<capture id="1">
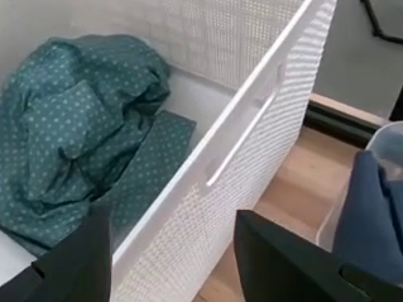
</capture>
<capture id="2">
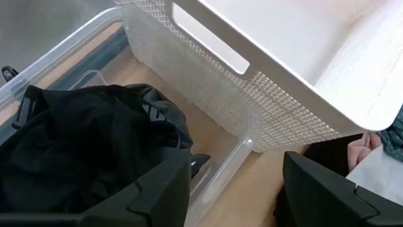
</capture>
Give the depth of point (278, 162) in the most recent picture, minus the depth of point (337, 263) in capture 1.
30.7 cm.
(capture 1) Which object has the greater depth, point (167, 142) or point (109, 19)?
Point (109, 19).
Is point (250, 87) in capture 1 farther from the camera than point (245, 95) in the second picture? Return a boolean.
False
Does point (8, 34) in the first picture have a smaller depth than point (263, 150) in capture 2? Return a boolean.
False
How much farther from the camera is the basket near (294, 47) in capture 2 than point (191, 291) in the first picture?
11.5 cm.
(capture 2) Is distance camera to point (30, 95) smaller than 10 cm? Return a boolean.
False
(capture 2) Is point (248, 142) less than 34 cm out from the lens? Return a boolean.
True
